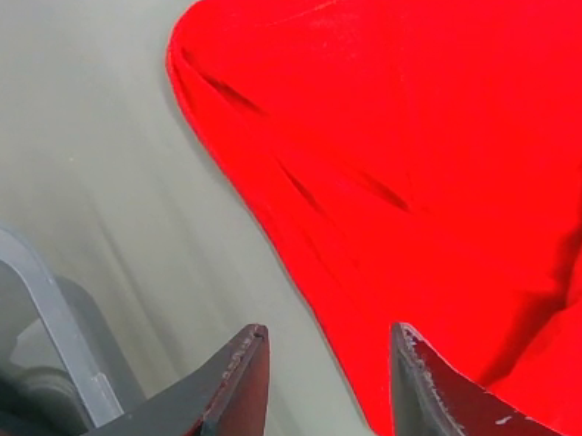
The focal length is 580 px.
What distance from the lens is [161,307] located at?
0.316 metres

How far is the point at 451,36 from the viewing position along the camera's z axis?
299 millimetres

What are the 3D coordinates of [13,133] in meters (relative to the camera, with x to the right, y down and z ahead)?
(-0.158, -0.048, 0.341)

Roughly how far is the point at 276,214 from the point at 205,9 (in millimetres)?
116

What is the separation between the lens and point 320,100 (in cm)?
30.5

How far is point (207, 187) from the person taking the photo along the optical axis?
0.318 m

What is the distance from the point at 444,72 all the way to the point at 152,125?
0.160 metres

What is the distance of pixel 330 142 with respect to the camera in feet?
0.989

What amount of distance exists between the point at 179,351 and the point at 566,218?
0.698ft

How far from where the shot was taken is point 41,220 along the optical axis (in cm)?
33.3

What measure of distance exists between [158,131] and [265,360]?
0.704ft

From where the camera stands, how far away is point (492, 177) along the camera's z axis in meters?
0.286

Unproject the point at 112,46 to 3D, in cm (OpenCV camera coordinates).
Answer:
(-10.0, -9.6, 33.6)

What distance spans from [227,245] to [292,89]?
8.9 centimetres

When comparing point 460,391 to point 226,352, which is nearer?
point 460,391

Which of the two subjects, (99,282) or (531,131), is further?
(99,282)

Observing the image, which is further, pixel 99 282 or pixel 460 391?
pixel 99 282

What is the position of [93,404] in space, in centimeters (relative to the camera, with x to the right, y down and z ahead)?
(-7.8, 7.4, 22.7)

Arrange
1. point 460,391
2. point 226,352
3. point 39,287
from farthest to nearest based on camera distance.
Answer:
point 39,287
point 226,352
point 460,391

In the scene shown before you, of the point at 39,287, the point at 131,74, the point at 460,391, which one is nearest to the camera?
the point at 460,391

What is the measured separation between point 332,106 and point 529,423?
24.0 cm

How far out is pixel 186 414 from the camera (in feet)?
0.284

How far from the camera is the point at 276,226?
0.301 m
